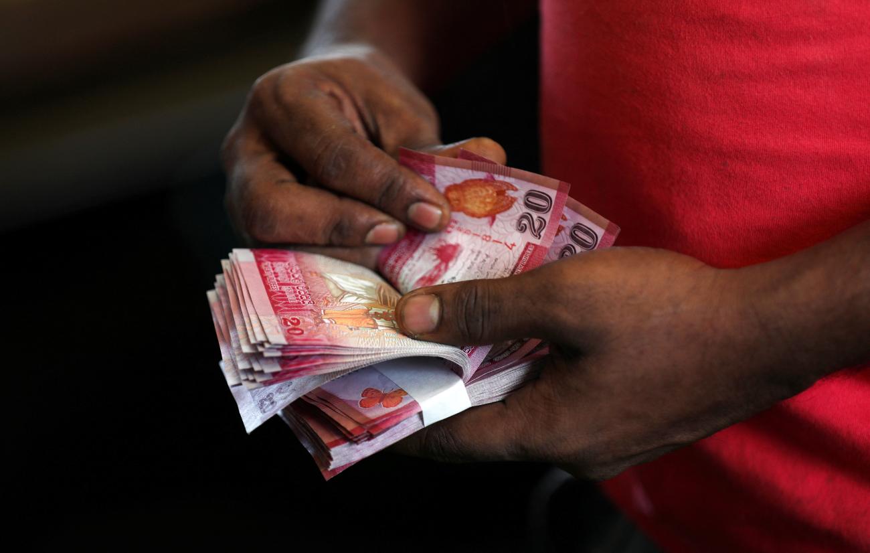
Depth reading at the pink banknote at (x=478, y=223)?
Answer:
39.8cm
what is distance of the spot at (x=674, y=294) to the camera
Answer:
32.0cm
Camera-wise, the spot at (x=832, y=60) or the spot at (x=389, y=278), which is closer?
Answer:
The spot at (x=832, y=60)
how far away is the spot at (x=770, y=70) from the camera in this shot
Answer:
34.1cm
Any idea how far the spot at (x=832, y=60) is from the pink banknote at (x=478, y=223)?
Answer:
14.8cm
